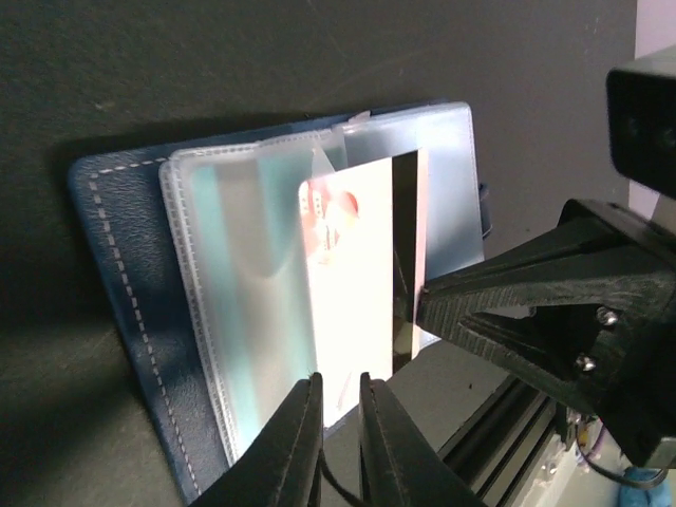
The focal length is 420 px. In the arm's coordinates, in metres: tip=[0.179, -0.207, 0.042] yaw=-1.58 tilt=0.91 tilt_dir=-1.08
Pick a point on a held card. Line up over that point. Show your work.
Held card: at (355, 306)
Going straight down, the gripper lands at: (265, 371)
Gap right in the picture ≈ 0.033 m
Gap up in the picture ≈ 0.014 m
Picture right, in the arm's axes = (cos(yaw), sin(yaw)) = (cos(-1.58), sin(-1.58)) = (-0.009, -1.000)
Picture up, in the arm's axes = (-sin(yaw), cos(yaw)) = (1.000, -0.009)
Move = gap right × picture right + gap up × picture up = 0.033 × (-0.009, -1.000) + 0.014 × (1.000, -0.009) = (0.014, -0.033) m
Target = tip + move = (0.179, -0.207) + (0.014, -0.033) = (0.193, -0.240) m
Length of the move = √(0.014² + (-0.033)²) = 0.036 m
Lined up before moving (within 0.02 m)? 0.036 ≥ 0.02, so no
